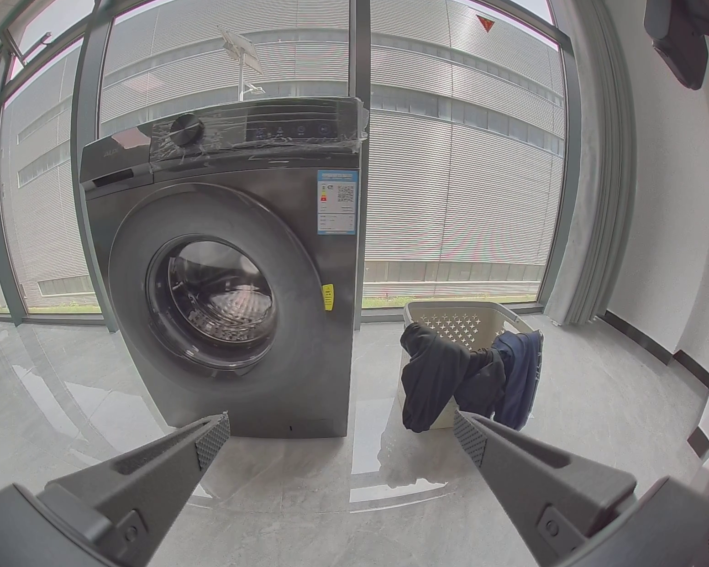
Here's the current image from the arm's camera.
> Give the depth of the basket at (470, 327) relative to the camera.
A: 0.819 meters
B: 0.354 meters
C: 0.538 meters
A
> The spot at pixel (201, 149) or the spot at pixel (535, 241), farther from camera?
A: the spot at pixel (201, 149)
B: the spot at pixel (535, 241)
B
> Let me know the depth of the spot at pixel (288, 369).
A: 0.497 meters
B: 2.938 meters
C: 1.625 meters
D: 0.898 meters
A
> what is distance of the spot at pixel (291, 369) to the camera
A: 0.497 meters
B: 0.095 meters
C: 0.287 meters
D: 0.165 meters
A
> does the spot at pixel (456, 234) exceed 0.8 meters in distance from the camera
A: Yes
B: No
A
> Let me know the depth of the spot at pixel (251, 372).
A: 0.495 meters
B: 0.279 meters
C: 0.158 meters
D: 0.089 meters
A
